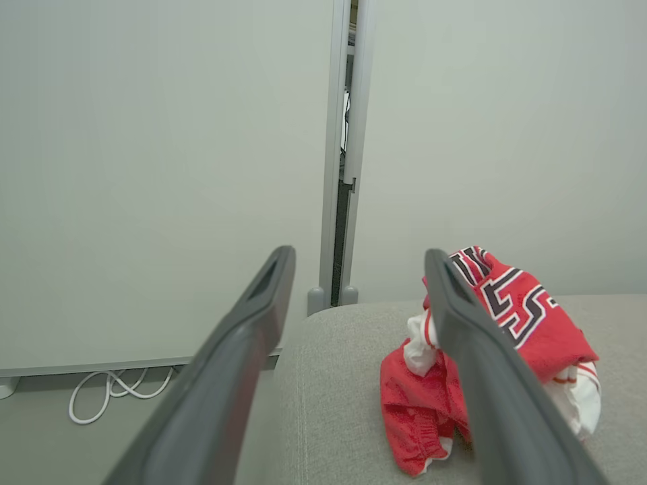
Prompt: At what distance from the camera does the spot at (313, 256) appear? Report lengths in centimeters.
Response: Approximately 75.6 centimeters.

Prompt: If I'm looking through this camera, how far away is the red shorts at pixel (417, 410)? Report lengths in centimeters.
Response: The depth is 26.2 centimeters.

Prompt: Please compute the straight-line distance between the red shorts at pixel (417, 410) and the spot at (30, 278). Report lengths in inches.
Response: ~30.3 inches

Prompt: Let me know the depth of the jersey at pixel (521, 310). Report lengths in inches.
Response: It's 9.0 inches away.

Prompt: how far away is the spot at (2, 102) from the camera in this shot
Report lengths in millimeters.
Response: 573 millimeters, roughly.

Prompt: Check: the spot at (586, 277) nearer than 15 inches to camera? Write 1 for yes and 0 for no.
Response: 0

